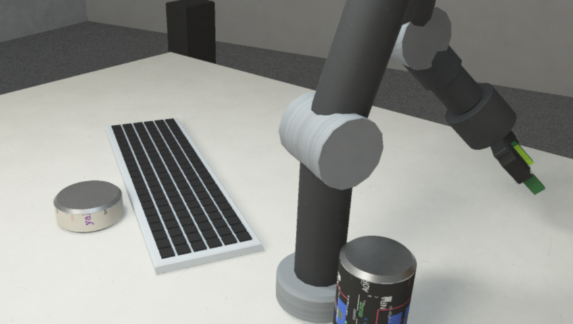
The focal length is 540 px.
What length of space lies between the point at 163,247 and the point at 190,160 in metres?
0.23

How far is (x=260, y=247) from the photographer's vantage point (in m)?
0.67

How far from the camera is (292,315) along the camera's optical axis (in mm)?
563

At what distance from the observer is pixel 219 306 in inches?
22.76

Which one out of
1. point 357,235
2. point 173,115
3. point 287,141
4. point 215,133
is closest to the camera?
point 287,141

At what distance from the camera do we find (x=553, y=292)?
620 millimetres

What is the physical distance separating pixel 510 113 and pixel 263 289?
1.167 ft

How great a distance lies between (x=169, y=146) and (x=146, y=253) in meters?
0.27

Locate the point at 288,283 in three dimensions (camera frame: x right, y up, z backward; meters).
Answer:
(0.002, -0.126, -0.562)

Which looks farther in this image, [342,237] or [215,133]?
[215,133]

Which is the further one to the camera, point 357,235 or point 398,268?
point 357,235

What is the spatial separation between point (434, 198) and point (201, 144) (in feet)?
1.32

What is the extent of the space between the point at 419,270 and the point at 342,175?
8.82 inches

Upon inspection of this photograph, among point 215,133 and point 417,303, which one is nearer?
point 417,303

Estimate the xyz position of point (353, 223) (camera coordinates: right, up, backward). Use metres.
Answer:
(0.090, -0.083, -0.736)

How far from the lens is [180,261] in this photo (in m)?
0.63

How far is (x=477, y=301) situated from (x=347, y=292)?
0.22 meters

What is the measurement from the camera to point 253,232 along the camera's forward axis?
0.68 m

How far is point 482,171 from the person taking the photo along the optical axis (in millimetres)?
891

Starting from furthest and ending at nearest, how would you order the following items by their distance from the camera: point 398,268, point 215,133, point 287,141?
point 215,133 → point 287,141 → point 398,268

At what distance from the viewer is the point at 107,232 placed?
694 millimetres

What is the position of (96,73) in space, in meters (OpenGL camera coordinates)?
(-0.445, 0.207, -1.276)

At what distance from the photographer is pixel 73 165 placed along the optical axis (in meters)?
0.86
